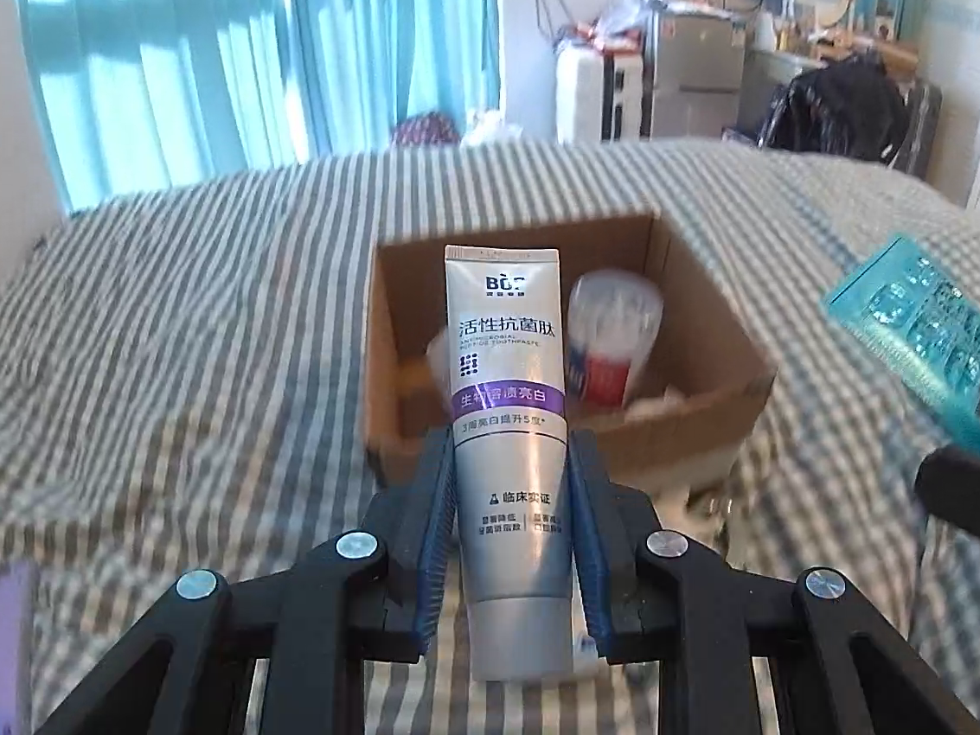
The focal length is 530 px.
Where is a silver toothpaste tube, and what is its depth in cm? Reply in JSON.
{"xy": [509, 411], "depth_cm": 11.3}
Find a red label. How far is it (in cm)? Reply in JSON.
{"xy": [607, 381], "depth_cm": 34.9}
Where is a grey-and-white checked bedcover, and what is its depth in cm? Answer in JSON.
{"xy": [139, 393], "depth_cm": 37.5}
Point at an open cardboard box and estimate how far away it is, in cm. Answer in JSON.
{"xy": [710, 402], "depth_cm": 25.0}
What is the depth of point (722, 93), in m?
1.889
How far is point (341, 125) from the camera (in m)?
2.261
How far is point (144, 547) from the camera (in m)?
0.272
